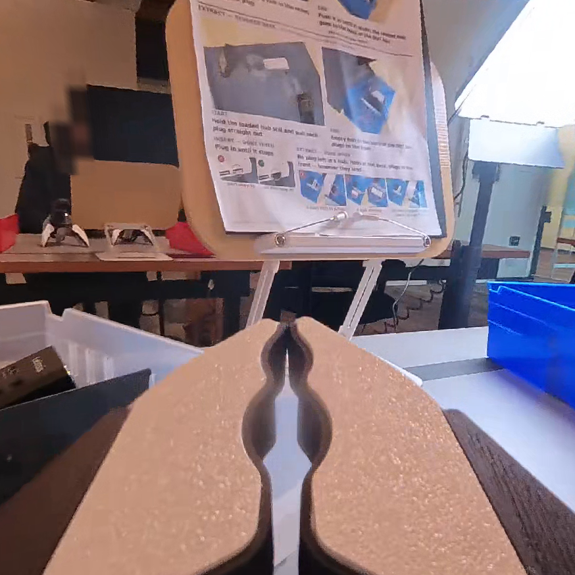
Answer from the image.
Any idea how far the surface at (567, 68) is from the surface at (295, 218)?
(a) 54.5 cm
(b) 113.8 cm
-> a
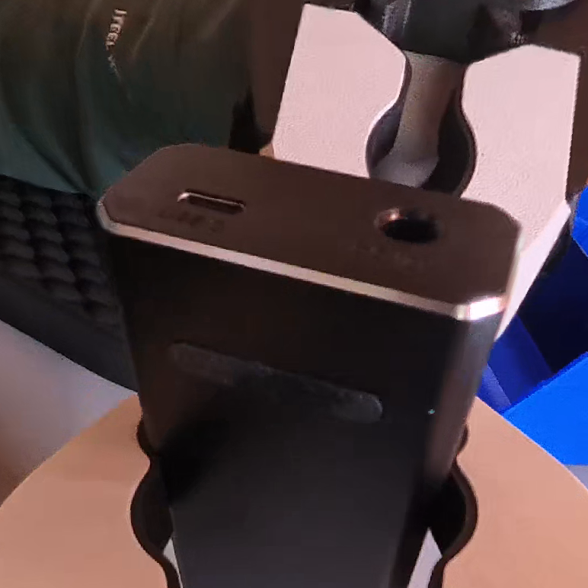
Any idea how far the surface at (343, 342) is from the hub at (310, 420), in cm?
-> 1.5 cm.
